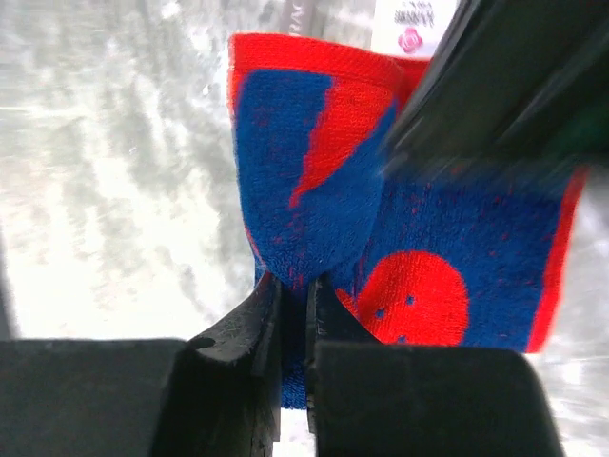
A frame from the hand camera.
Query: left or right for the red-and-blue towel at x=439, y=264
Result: Right
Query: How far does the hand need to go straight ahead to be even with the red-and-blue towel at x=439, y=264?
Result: 0.007 metres
